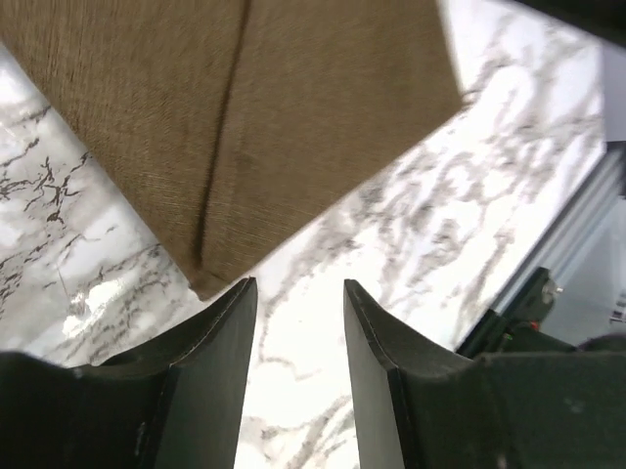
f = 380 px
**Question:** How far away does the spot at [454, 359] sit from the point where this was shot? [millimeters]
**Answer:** The spot at [454, 359] sits about 74 mm away.

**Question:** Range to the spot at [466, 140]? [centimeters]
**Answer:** Estimated at 30.2 cm.

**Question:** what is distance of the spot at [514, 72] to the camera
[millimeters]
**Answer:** Close to 318 mm.

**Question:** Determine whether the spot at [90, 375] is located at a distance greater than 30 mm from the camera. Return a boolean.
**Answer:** True

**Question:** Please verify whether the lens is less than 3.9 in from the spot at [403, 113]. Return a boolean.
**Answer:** False

